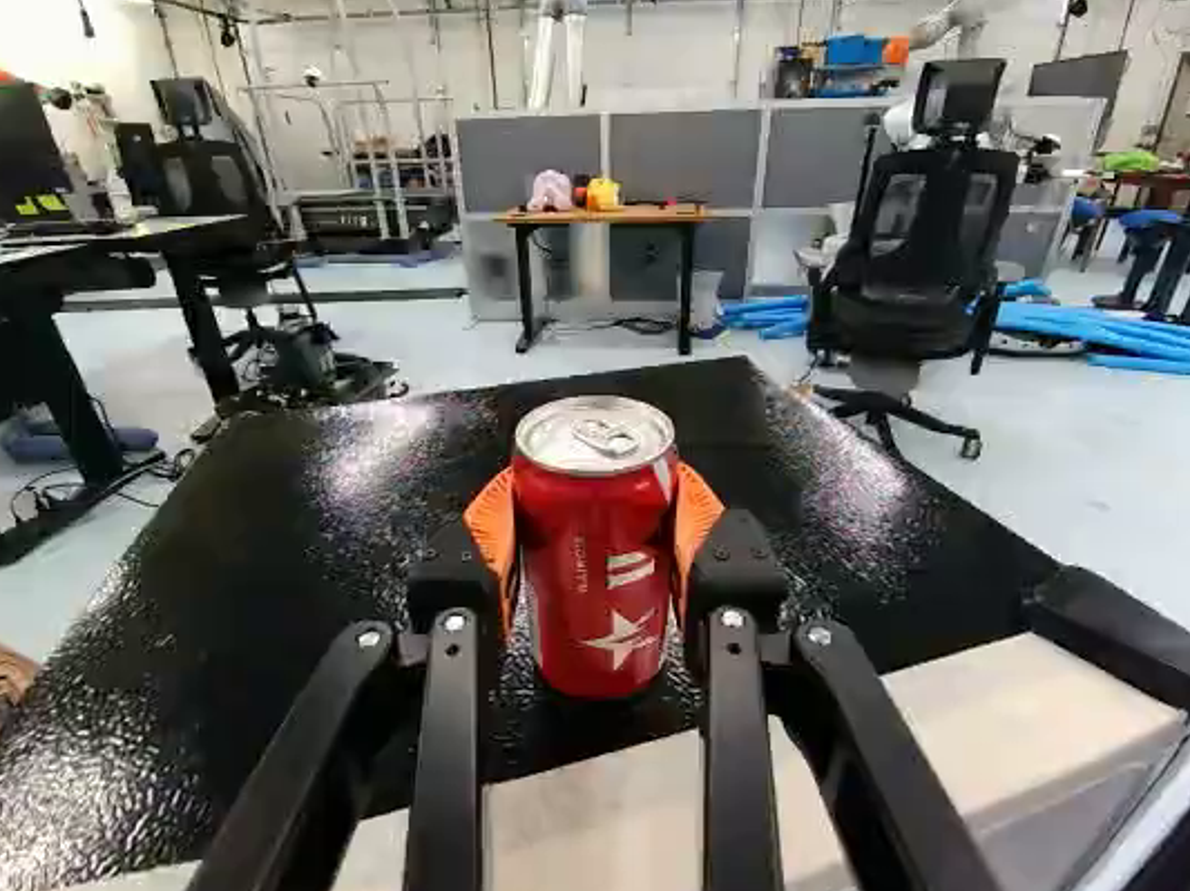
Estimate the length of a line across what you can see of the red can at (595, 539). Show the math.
Actual size: about 11.1 cm
Edge pixels: (595, 396), (595, 697)
Apparent size = 697 - 396 = 301 px
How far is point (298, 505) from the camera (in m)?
0.314
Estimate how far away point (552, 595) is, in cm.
18.4
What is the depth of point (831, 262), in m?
1.905
